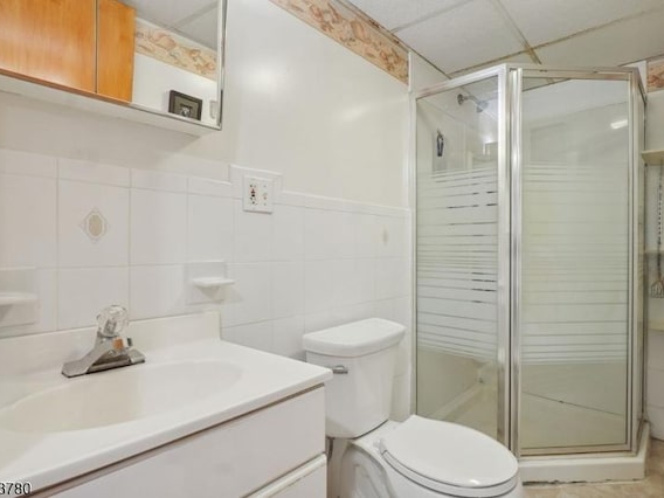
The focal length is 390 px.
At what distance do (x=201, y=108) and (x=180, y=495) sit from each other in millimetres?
945

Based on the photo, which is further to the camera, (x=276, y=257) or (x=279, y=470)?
(x=276, y=257)

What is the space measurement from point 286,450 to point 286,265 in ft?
2.41

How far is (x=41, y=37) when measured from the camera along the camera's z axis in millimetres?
841

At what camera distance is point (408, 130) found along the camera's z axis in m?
2.16

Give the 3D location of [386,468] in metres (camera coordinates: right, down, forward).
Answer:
(0.18, 0.71, 1.24)

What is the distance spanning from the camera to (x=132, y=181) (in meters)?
1.06

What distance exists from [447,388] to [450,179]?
1.16 m

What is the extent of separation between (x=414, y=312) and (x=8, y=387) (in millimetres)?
1743

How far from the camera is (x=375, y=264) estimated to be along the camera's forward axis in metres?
1.89

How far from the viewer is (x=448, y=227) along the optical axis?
6.67 feet

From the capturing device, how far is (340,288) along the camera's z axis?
168 cm

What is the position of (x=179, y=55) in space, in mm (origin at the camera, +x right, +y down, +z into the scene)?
(-426, -541, 1099)

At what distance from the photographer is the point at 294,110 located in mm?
1497

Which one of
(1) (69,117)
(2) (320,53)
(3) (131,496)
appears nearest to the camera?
(3) (131,496)

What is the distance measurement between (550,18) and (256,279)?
70.5 inches

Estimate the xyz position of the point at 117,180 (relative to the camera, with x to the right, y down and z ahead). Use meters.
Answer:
(-0.56, -0.18, 1.03)

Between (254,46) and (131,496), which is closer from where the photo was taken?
(131,496)

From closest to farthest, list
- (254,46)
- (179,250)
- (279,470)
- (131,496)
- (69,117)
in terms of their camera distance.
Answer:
(131,496) < (279,470) < (69,117) < (179,250) < (254,46)

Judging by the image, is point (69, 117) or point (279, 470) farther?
point (69, 117)

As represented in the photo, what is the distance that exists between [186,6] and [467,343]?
1.83 m

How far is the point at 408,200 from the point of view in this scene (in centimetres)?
216

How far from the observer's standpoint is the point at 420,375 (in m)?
2.14
